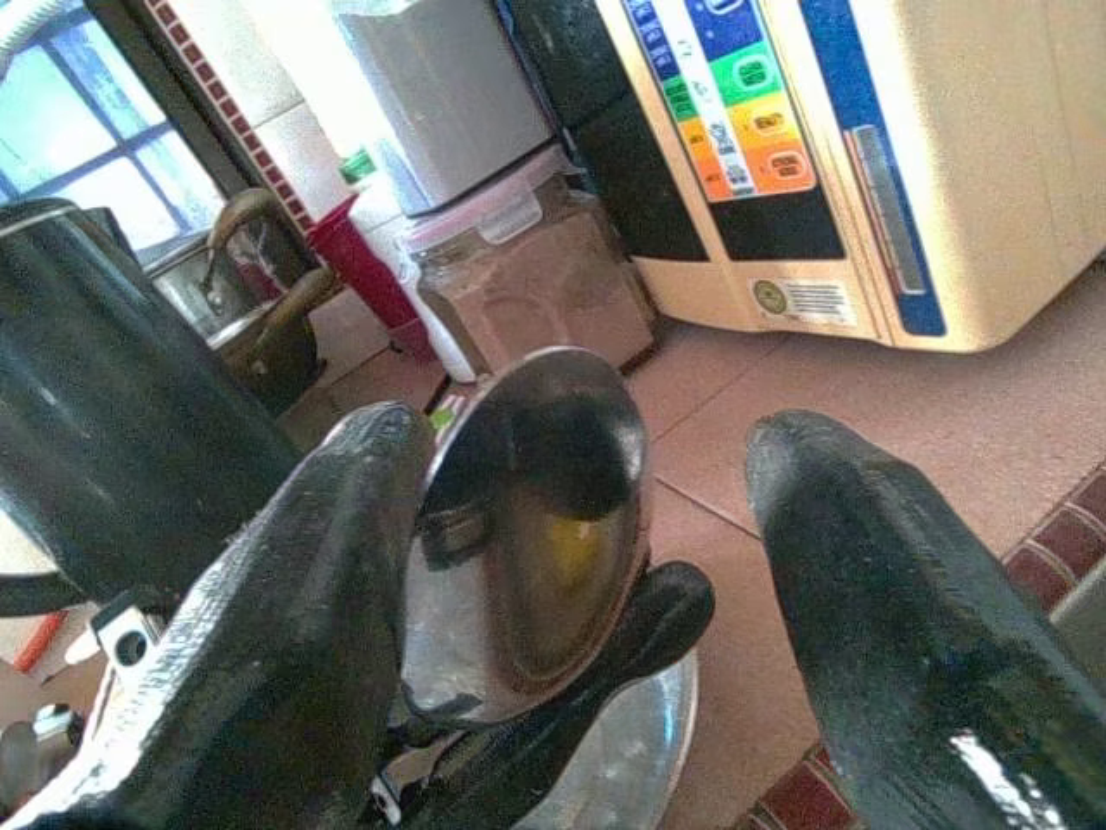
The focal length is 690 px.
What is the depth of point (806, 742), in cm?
20.6
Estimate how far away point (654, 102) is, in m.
0.327
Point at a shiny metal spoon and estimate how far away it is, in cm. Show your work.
Pixel: (527, 528)
Opposite edges: (498, 720), (569, 348)
Size in the image = √((569 − 498)² + (720 − 348)²) = 379 px
Real size ≈ 6.7 cm
Distance = focal length × real size ÷ size in the image = 690 × 6.7 ÷ 379 = 12.2 cm
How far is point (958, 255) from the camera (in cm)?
25.4
